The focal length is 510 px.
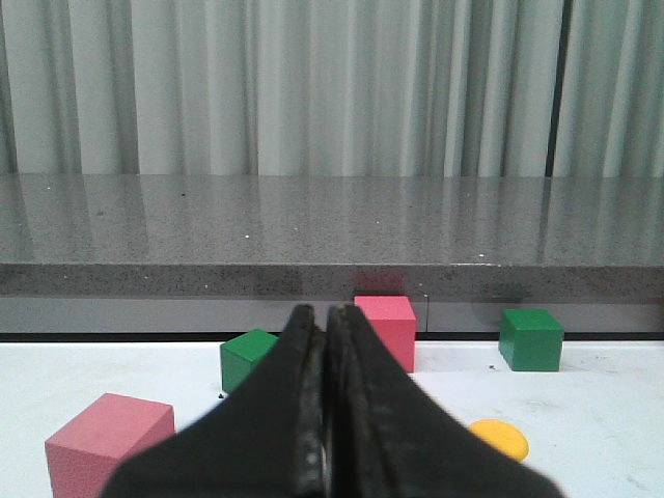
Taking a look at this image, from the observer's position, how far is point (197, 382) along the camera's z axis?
50.4cm

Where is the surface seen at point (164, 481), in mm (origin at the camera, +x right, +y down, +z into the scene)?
(-17, 26, 53)

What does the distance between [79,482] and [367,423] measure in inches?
13.22

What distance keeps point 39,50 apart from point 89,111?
16.3 cm

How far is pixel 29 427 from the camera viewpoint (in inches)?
17.20

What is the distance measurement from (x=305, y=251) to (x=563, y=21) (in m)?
0.89

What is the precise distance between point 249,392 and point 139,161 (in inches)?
46.56

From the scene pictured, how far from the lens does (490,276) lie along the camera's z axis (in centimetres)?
57.1

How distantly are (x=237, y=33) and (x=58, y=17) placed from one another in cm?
38.6

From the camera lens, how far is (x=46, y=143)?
45.68 inches

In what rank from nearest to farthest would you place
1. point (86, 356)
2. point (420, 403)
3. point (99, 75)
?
point (420, 403) → point (86, 356) → point (99, 75)

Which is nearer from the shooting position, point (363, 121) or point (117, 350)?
point (117, 350)

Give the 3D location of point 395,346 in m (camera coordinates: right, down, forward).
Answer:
(0.064, 0.122, 0.516)

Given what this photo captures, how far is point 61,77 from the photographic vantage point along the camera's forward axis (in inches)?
45.18

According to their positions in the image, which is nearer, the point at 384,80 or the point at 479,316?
the point at 479,316

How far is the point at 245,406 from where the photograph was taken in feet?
0.24

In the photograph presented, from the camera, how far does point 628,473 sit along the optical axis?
0.38 metres

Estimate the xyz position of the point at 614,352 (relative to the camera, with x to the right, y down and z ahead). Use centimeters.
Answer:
(31.2, 14.0, 56.9)

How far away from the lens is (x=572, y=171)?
1215mm

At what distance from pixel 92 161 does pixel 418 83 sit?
754 mm

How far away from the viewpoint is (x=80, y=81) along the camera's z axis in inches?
43.81

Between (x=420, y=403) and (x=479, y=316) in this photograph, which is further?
(x=479, y=316)

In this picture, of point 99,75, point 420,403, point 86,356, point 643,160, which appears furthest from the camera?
point 643,160
